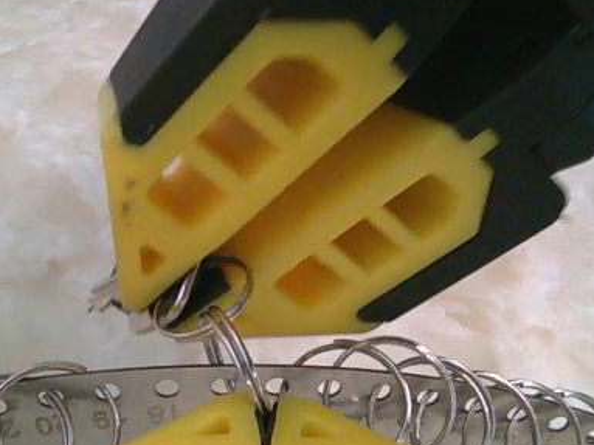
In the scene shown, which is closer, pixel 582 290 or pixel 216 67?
pixel 216 67

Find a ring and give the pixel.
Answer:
(176, 307)

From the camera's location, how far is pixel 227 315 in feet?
0.34

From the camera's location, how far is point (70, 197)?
31.3cm

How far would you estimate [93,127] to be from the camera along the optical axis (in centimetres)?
36.3

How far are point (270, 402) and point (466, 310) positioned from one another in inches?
7.89

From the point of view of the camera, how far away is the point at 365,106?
8.3 centimetres

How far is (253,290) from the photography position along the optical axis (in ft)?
0.33

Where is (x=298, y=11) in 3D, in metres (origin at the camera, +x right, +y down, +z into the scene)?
(0.000, -0.026, 0.075)

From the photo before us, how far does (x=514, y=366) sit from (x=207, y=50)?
0.22 metres

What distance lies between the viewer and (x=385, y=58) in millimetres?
80

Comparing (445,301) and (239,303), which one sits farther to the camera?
(445,301)

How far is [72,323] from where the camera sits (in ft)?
0.83

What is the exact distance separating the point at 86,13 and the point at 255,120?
46.6 centimetres

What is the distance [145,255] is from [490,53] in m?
0.06

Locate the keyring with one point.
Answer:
(67, 425)

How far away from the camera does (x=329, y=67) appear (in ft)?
0.26

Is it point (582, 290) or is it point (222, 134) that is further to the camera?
point (582, 290)

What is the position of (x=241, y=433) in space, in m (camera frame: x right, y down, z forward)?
(-0.007, 0.027, 0.079)
